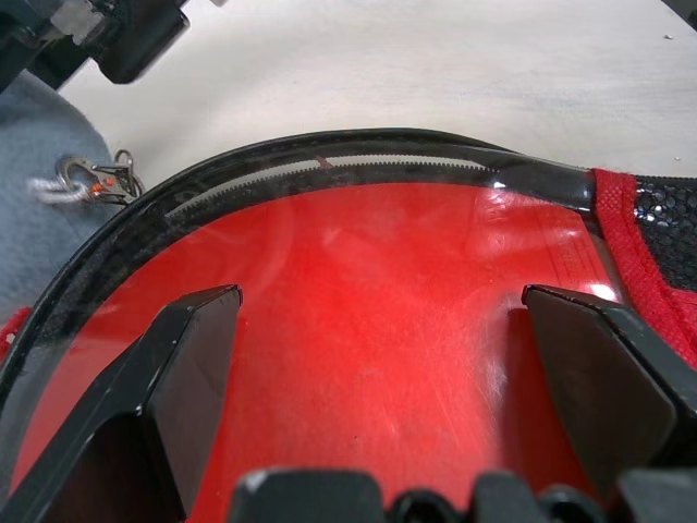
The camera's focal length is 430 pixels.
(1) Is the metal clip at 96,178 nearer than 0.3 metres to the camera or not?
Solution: Yes.
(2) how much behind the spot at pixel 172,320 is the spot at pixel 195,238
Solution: 0.050 metres.
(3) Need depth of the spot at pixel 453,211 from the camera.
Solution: 0.124 metres.
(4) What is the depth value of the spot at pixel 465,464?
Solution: 0.086 metres.
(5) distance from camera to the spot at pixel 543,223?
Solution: 0.118 metres.
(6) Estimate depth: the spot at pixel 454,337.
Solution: 0.102 metres.
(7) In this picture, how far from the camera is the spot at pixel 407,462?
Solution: 0.087 metres.
